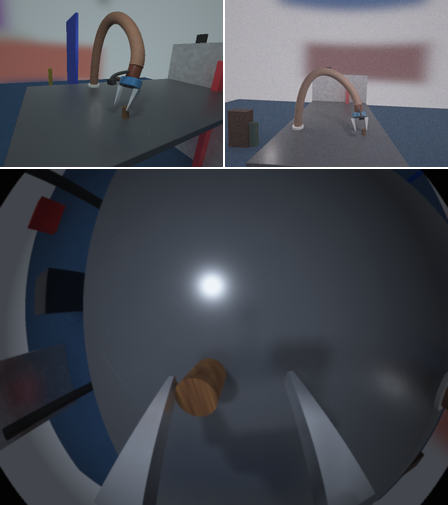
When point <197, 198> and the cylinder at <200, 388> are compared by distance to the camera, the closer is the cylinder at <200, 388>.
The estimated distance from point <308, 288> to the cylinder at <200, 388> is 11.9 cm.
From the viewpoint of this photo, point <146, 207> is 12.9 cm away.
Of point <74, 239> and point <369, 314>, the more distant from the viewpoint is point <74, 239>.
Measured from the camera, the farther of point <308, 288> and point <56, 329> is point <56, 329>.
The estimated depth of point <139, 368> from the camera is 15.8 cm.
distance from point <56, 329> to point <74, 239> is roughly 112.4 cm
